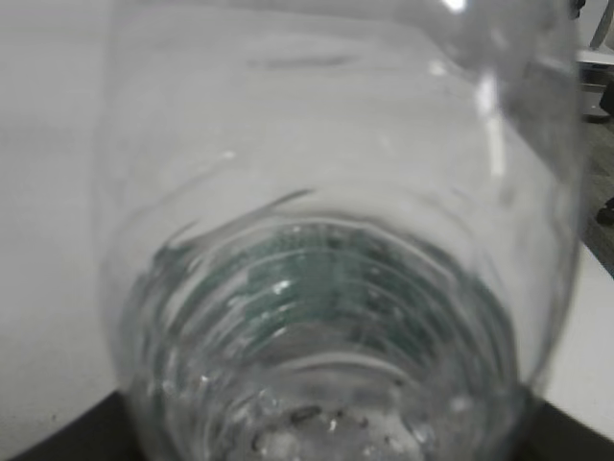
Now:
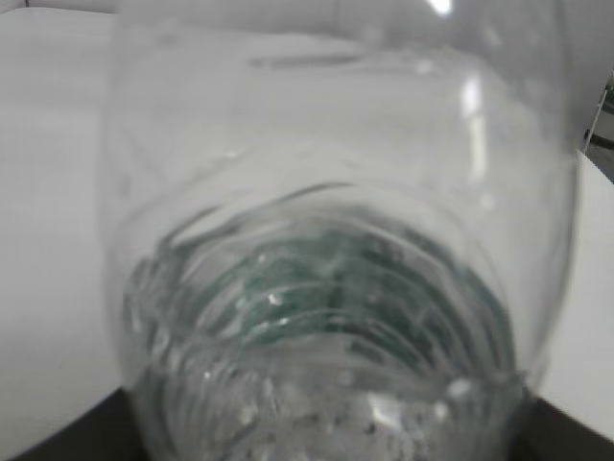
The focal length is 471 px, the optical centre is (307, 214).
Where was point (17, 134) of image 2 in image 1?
out of view
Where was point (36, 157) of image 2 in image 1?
out of view
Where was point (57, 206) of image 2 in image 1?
out of view
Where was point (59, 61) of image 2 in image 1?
out of view
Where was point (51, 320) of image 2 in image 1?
out of view
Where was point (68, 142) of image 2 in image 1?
out of view
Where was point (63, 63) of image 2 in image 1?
out of view
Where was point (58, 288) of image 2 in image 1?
out of view
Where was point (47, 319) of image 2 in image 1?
out of view
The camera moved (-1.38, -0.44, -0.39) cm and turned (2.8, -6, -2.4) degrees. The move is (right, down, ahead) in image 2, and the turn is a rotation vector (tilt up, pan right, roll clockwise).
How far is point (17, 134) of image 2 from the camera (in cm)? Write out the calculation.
In image 1: out of view, so can't triangulate
Depth by eye ≈ 32.9 cm
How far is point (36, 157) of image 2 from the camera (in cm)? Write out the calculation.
In image 1: out of view, so can't triangulate
Depth by eye ≈ 30.6 cm
